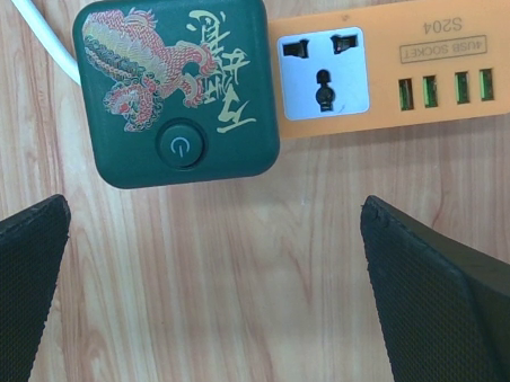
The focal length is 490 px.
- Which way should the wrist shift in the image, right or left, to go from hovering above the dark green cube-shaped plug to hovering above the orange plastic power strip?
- right
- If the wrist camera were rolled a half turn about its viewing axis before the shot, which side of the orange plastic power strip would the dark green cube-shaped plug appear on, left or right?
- right
